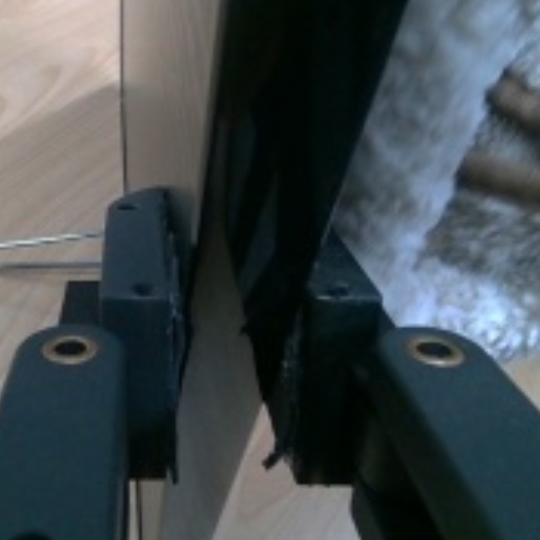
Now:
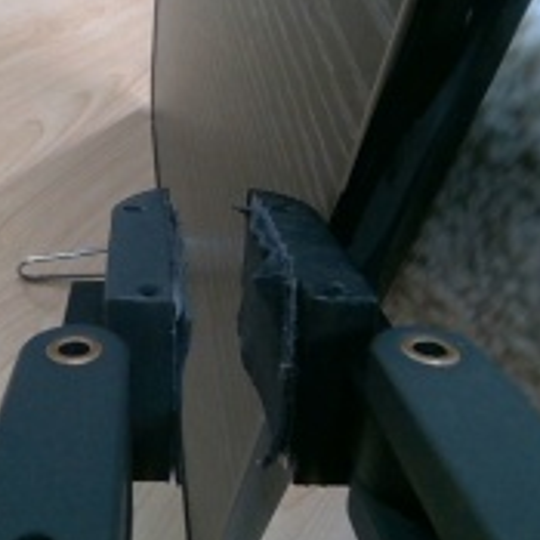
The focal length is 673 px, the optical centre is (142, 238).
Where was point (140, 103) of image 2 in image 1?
[112, 78]
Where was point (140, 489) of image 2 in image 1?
hidden
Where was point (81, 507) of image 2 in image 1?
on the gripper
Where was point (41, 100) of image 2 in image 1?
[6, 75]
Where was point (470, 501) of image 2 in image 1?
on the gripper
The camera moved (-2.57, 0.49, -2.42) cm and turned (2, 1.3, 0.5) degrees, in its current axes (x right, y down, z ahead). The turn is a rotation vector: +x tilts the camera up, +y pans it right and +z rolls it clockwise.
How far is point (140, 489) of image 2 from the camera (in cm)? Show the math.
In image 1: hidden, so can't triangulate
Depth by eye ≈ 26.8 cm
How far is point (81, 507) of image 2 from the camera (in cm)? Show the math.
In image 1: it moves with the camera, so can't triangulate
Depth by eye ≈ 5.4 cm
